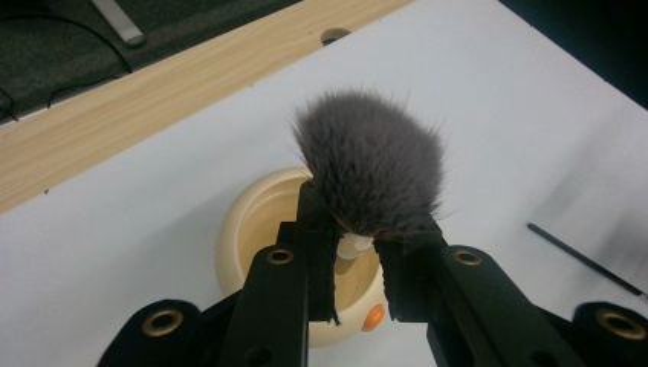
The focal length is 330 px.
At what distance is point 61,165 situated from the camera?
0.30 m

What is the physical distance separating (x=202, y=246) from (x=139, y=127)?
153 mm

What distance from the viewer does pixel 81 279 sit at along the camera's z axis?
24.3cm

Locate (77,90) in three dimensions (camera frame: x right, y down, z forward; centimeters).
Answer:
(-84.3, -31.7, 112.3)

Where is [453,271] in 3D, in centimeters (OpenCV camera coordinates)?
(2.6, 1.7, 6.6)

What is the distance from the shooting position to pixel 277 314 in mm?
56

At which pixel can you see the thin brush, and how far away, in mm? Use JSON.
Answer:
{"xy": [586, 259], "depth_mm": 315}

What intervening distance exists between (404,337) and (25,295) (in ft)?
0.92

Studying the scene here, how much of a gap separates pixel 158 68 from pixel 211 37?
3.381 ft

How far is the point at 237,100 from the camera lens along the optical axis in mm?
337

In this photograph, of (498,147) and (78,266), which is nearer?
(78,266)

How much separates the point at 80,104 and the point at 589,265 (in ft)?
1.72

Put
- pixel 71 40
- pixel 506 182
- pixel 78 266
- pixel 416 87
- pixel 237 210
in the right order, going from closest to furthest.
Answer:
1. pixel 237 210
2. pixel 78 266
3. pixel 506 182
4. pixel 416 87
5. pixel 71 40

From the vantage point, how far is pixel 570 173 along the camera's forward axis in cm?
36.0

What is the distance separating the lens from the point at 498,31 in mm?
450

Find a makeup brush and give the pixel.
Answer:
(370, 164)

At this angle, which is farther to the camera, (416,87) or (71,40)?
(71,40)

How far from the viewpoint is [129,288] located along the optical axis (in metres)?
0.24

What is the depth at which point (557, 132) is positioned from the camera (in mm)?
384
